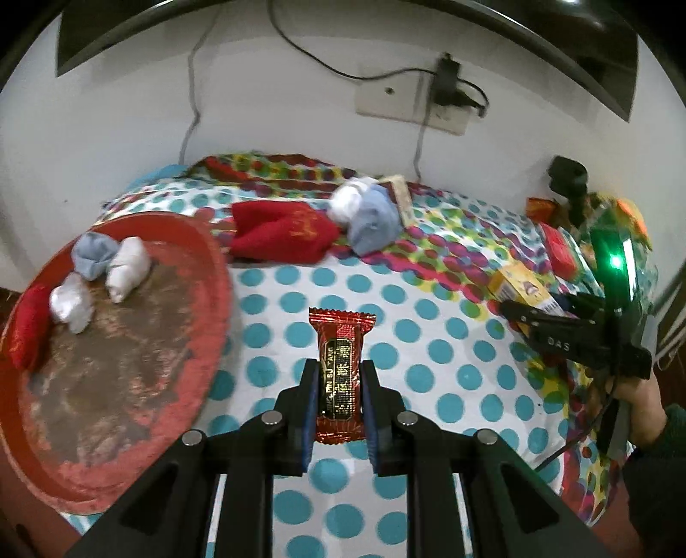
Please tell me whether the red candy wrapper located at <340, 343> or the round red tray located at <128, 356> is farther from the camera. round red tray
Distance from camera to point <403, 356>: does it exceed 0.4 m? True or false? False
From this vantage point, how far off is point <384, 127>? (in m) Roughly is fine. 0.33
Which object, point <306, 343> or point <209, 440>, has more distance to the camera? point <306, 343>
